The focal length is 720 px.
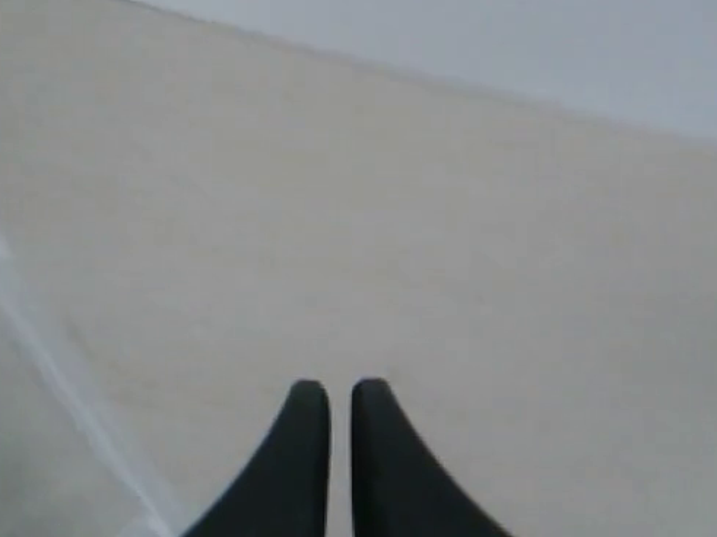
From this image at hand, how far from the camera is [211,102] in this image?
416mm

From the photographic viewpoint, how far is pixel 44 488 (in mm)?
308

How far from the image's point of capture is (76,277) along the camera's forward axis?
1.143 feet

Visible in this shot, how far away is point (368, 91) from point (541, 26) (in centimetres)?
11.0

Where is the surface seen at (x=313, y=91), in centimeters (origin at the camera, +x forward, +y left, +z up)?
(44.0, 2.8, 11.0)

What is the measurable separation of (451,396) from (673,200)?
0.717 feet

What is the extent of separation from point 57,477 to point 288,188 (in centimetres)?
18.5

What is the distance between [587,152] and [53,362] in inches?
13.61

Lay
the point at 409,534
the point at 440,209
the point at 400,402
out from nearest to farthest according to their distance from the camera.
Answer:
1. the point at 409,534
2. the point at 400,402
3. the point at 440,209

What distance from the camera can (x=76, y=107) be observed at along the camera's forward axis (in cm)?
38.9

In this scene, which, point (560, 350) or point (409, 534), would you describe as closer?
point (409, 534)

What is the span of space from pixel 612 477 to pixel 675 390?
0.07 meters

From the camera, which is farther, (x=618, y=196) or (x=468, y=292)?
(x=618, y=196)

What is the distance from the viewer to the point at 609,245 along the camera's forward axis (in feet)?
1.46

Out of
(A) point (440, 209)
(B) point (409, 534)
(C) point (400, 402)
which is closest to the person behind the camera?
(B) point (409, 534)

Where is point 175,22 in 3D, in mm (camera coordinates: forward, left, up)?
(436, 112, 151)

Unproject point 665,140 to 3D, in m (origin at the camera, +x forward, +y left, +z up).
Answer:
(0.487, -0.206, 0.086)

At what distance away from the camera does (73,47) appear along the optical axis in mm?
407

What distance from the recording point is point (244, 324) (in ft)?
1.18

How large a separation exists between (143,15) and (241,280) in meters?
0.18

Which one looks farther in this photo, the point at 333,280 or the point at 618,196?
the point at 618,196

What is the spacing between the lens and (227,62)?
1.421 ft

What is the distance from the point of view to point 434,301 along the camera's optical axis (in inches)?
15.54
